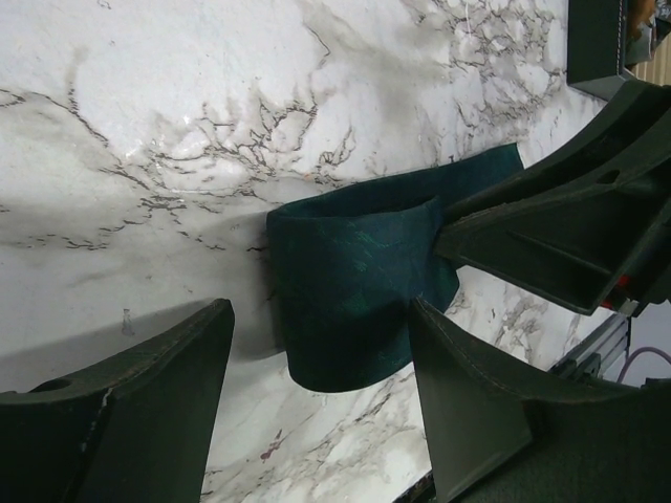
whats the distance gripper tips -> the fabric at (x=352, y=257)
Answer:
Close to 2.2 cm.
